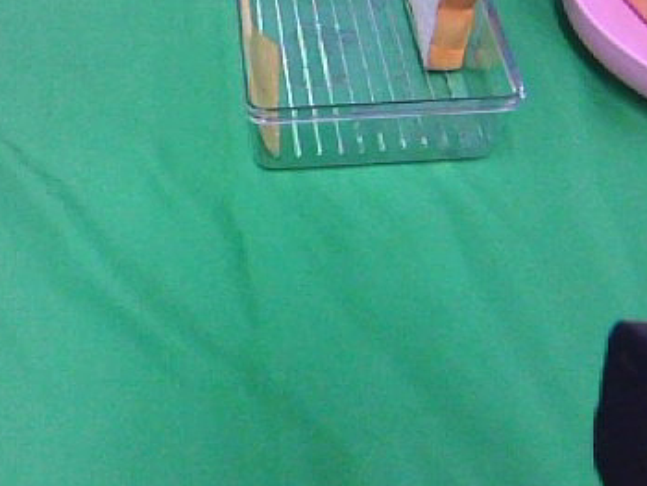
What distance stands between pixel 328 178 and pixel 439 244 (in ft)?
0.210

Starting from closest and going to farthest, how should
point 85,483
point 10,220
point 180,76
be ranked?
point 85,483
point 10,220
point 180,76

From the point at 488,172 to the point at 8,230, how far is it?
0.239 m

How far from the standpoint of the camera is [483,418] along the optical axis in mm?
393

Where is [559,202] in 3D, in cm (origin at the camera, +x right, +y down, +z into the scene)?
(11.5, -2.1, 46.1)

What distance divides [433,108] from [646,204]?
118 mm

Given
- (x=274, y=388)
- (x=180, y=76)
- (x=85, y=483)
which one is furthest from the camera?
(x=180, y=76)

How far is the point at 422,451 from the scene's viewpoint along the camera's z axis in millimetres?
383

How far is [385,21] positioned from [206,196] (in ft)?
0.538

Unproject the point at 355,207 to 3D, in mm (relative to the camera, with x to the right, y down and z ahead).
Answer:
(16, -17, 449)

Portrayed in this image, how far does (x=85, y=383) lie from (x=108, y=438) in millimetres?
27

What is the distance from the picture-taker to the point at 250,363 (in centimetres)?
39.8

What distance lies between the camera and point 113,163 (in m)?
0.453

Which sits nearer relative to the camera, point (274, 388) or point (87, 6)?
point (274, 388)

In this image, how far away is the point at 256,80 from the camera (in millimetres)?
465

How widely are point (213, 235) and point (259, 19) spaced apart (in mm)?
155

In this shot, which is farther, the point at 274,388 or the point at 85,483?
the point at 274,388

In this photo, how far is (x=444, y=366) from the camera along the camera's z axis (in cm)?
40.5

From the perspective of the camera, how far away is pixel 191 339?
402mm

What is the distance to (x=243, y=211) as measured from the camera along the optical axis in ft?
1.451

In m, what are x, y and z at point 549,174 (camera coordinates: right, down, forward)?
(0.114, -0.035, 0.472)

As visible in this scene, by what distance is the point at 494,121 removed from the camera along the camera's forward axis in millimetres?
472
